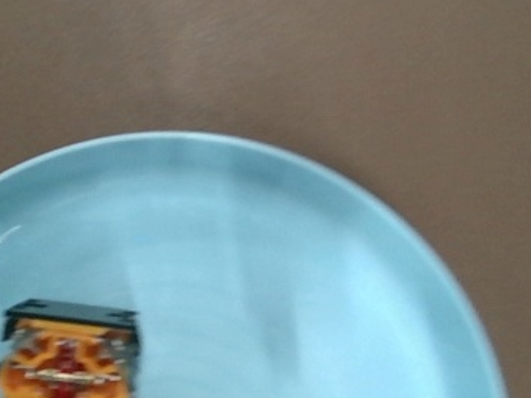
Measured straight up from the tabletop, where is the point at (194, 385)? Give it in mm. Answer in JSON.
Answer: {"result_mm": 0}
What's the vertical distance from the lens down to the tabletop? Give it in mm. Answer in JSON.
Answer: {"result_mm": 178}
